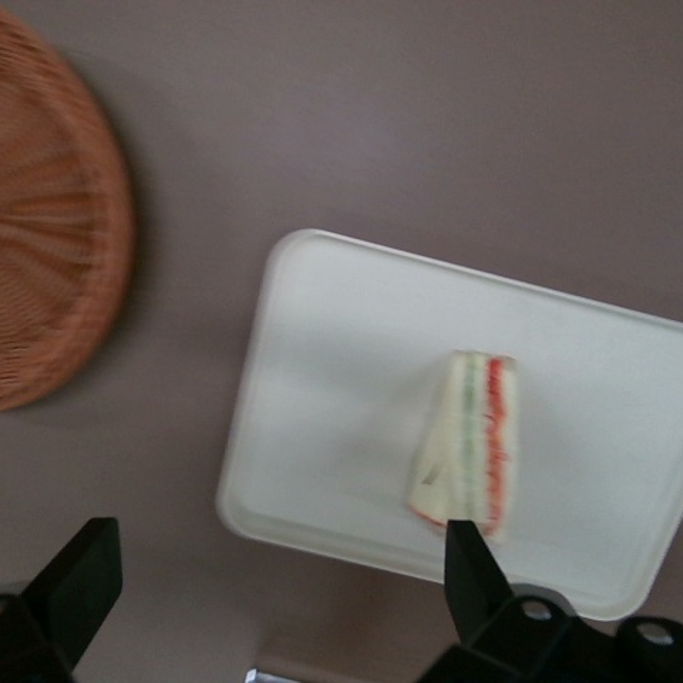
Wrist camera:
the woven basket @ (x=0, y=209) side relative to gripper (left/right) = left
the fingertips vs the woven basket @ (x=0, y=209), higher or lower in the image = lower
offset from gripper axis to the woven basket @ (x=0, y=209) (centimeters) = left by 23.4, then up by 11.4
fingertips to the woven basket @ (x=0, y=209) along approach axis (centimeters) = 27.4
